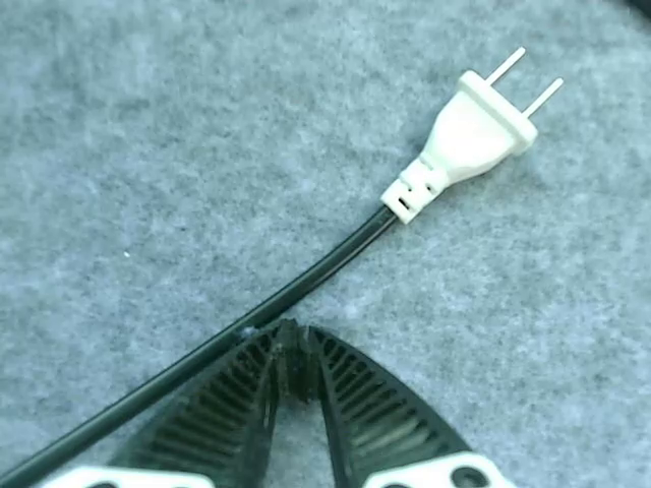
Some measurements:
> depth of the surface at <116, 121>
Answer in m.
Maybe 0.118 meters.
> How far does the camera sit from the surface at <423, 216> (m)?
Roughly 0.123 meters from the viewpoint.
> Is the surface at <542, 104> nearer the camera than the surface at <213, 444>, or is it the reverse?
The surface at <213, 444> is the nearer one.
> How far from the surface at <423, 216> is the surface at <485, 386> (m)?
About 0.048 meters, straight-line.
> How far does the camera sit from the surface at <534, 113> (m)?
Approximately 0.125 meters.
